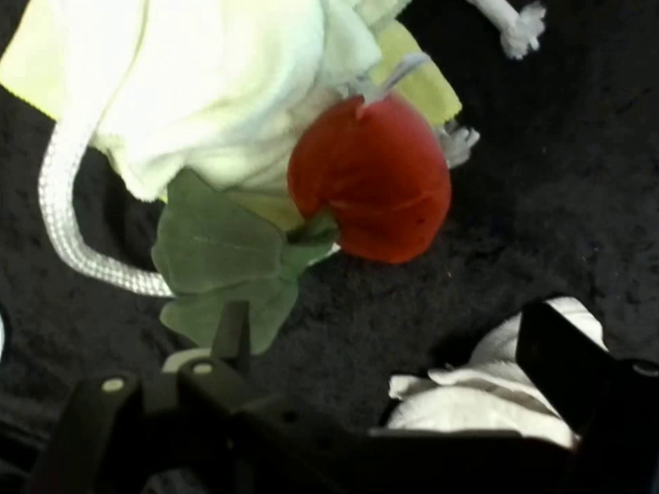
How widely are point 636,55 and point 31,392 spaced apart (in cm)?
42.6

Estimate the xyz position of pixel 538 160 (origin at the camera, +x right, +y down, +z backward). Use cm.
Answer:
(12.1, -5.0, -30.3)

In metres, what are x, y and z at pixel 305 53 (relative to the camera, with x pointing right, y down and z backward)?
(-0.010, -0.077, -0.201)

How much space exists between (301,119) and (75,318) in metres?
0.206

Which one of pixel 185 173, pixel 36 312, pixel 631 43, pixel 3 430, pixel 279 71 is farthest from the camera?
pixel 3 430

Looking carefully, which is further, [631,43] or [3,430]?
[3,430]

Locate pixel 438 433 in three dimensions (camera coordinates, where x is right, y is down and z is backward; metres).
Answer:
(0.021, 0.036, -0.100)

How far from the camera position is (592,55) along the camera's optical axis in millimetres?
284

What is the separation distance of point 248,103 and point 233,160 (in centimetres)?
4.1

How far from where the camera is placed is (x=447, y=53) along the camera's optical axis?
279 mm

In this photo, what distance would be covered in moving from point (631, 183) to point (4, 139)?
0.366 metres

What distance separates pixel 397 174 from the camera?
211 mm

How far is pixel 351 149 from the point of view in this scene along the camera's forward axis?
21.1cm

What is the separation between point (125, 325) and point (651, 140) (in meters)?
0.338

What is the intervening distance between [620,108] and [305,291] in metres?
0.209

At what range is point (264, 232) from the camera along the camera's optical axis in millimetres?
226

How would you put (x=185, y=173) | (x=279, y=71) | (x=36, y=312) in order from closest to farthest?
(x=279, y=71) → (x=185, y=173) → (x=36, y=312)

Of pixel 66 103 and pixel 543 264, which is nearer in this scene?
pixel 66 103

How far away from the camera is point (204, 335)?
26.9cm

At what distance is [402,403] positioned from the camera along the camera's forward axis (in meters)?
0.338

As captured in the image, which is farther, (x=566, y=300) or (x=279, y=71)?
(x=566, y=300)

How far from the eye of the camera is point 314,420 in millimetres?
90

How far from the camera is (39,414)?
1.117 feet
